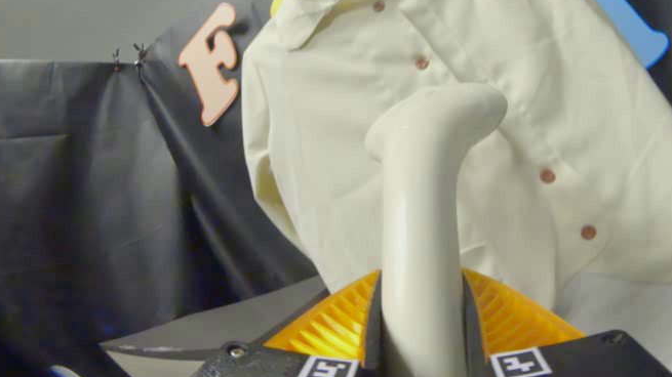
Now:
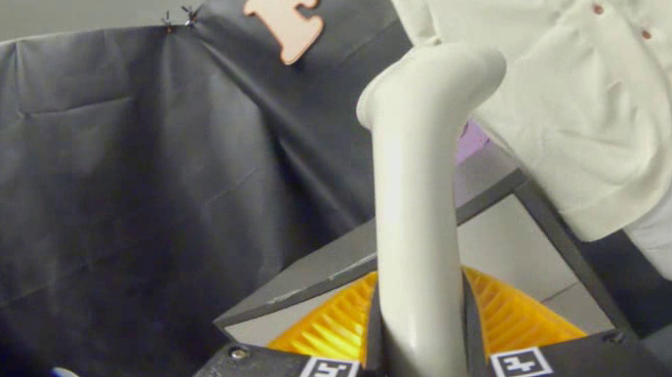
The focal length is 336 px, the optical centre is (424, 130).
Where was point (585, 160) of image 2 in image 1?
hidden
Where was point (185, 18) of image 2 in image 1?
[135, 57]
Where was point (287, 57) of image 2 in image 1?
[206, 118]
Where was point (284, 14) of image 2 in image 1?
[208, 72]
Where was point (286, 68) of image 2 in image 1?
[205, 128]
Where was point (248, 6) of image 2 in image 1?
[182, 57]
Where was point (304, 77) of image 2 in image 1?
[220, 140]
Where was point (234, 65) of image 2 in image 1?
[167, 112]
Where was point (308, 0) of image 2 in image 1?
[228, 60]
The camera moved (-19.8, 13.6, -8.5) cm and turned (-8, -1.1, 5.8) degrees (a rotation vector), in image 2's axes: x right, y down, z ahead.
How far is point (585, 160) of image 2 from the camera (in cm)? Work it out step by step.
Same point in image 1: hidden, so can't triangulate
Depth by eye ≈ 39.2 cm
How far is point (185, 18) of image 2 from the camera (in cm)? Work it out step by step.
Same point in image 1: (135, 57)
Lens distortion: too large to triangulate
Depth by eye ≈ 92.5 cm
